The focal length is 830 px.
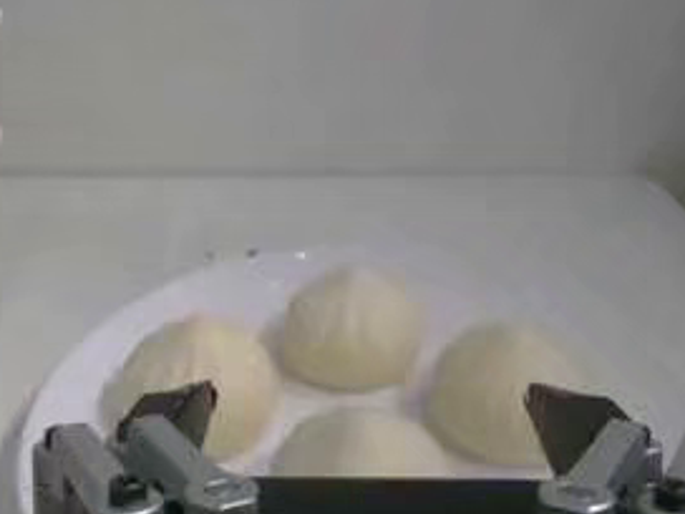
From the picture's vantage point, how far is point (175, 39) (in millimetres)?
667

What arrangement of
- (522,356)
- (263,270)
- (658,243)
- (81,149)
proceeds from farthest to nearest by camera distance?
1. (81,149)
2. (658,243)
3. (263,270)
4. (522,356)

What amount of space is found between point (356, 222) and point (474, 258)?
0.102 metres

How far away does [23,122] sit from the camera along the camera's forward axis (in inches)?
27.47

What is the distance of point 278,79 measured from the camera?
2.246 ft

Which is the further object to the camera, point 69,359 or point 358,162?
point 358,162

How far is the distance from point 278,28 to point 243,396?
0.369 m

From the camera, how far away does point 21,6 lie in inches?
25.66

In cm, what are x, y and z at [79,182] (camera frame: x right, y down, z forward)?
(-22.9, -6.5, 71.1)

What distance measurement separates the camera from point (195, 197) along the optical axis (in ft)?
2.257

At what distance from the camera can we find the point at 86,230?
2.076 ft

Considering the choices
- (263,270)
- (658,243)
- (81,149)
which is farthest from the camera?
(81,149)

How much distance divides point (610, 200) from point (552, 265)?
0.446 ft

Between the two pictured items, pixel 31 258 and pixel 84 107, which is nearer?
pixel 31 258

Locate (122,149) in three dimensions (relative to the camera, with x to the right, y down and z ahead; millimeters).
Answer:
(-192, -94, 712)

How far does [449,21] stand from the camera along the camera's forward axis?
66.3cm

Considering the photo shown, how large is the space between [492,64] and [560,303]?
0.816 ft

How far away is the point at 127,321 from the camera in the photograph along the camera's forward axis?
46.9 centimetres

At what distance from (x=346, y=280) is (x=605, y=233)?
0.268m

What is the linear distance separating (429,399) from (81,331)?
220mm

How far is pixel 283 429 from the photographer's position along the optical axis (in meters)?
0.422

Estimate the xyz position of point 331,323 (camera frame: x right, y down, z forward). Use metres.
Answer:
(-0.006, 0.036, 0.452)
